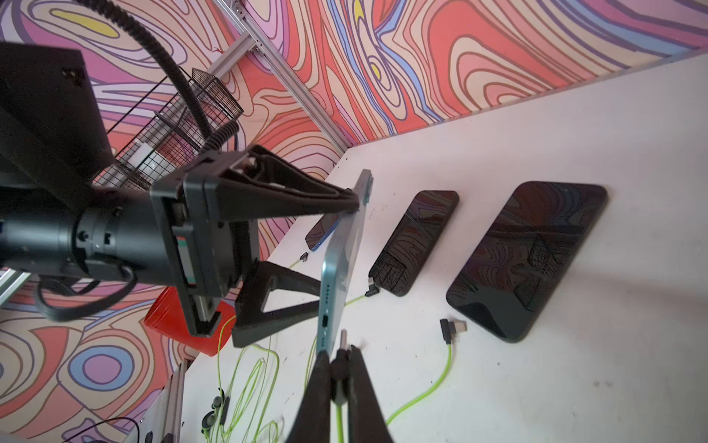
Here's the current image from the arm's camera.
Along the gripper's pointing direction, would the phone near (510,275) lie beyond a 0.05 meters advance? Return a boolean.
True
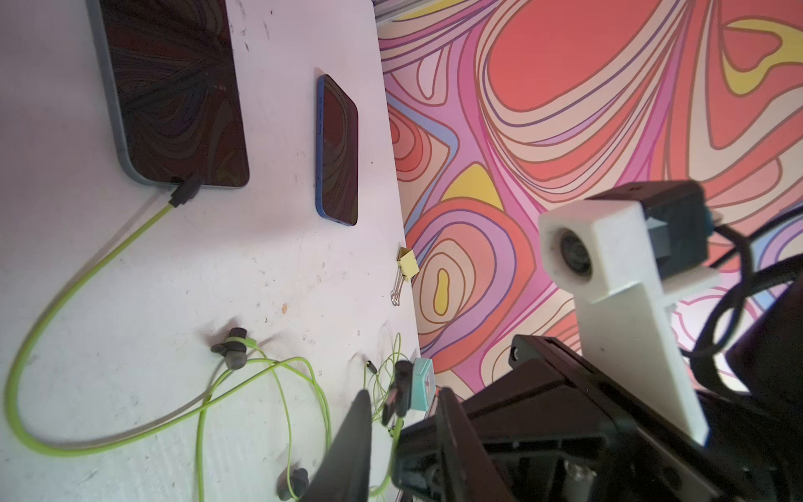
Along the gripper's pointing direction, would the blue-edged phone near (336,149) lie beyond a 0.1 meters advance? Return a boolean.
True
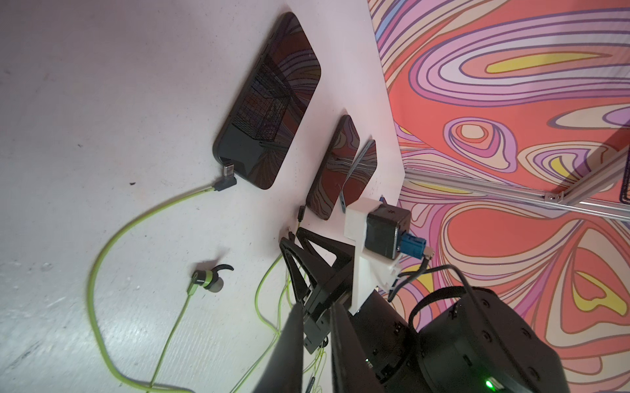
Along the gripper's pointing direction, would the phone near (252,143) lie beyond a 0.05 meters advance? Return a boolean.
True
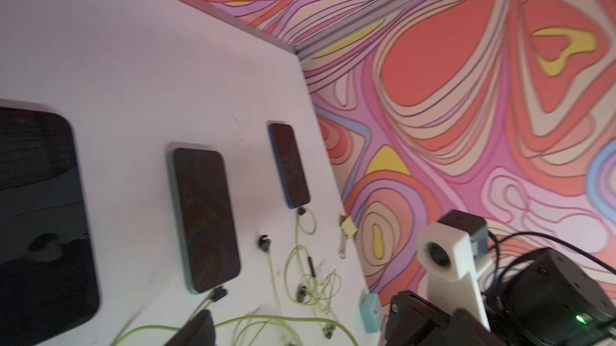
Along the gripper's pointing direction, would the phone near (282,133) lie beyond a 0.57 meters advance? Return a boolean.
False
